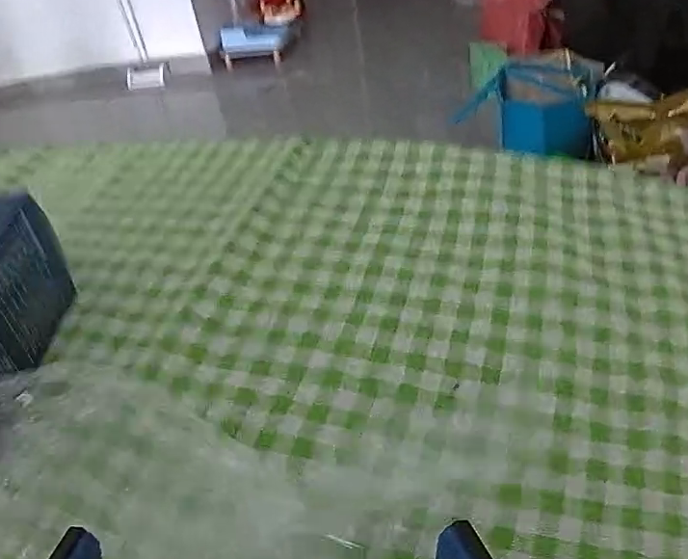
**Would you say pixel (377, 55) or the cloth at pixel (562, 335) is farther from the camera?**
Pixel (377, 55).

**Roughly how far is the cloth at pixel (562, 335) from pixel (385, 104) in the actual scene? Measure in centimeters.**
It's about 206.0 centimeters.

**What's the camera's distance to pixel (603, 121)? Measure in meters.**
It's about 1.159 meters away.

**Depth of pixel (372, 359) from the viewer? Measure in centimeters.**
Close to 23.1 centimeters.

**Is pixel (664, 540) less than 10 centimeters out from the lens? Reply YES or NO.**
NO

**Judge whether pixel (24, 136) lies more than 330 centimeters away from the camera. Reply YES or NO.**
NO

